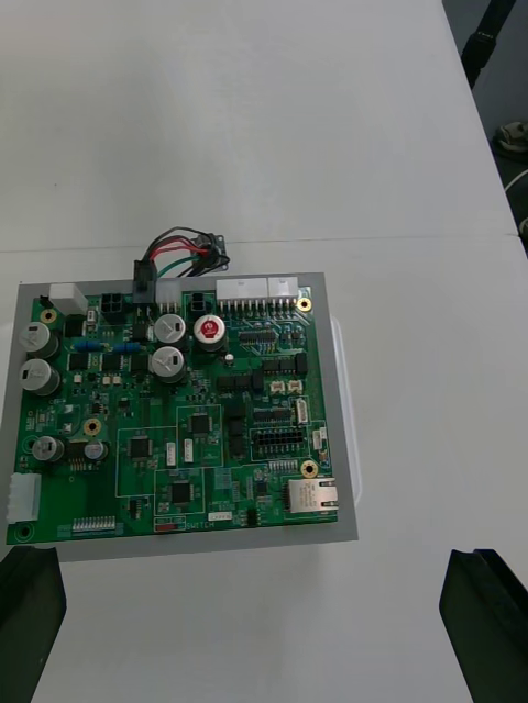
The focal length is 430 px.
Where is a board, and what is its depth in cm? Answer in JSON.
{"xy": [252, 428], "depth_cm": 24.7}
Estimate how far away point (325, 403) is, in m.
0.253
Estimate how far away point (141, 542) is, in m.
0.226
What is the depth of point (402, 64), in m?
0.563
